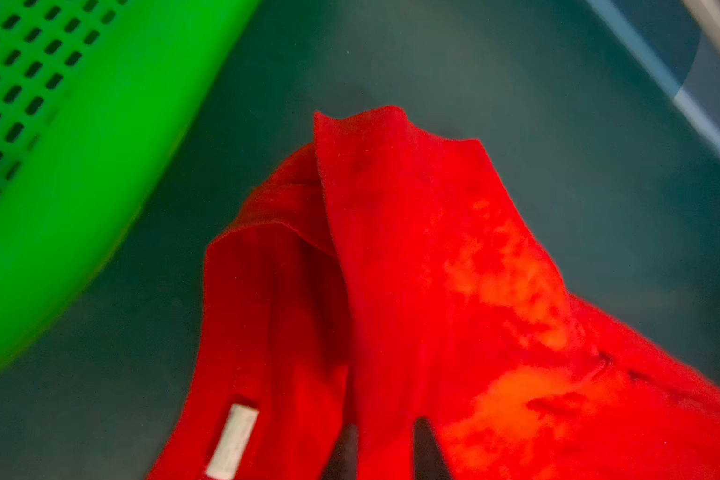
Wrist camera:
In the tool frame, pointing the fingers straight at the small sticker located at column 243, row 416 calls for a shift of 6 centimeters to the left and 4 centimeters down.
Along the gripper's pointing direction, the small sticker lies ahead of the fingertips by 3 centimeters.
